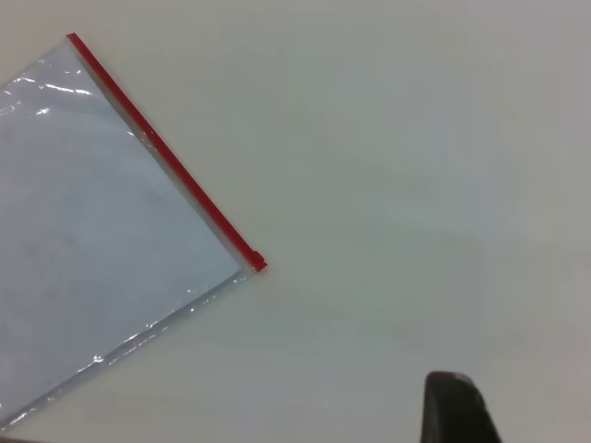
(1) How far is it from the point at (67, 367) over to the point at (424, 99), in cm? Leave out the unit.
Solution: 40.1
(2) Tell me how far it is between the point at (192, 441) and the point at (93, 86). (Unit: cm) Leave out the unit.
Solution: 37.0
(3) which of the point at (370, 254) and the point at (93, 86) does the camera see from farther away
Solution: point at (93, 86)
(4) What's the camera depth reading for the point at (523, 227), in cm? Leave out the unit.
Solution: 55.5
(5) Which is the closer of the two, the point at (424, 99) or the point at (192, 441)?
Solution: point at (192, 441)
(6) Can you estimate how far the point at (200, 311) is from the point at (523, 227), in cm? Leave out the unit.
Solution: 27.9
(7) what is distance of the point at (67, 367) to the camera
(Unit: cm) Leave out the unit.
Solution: 50.1
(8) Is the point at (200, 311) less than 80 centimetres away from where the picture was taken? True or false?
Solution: True
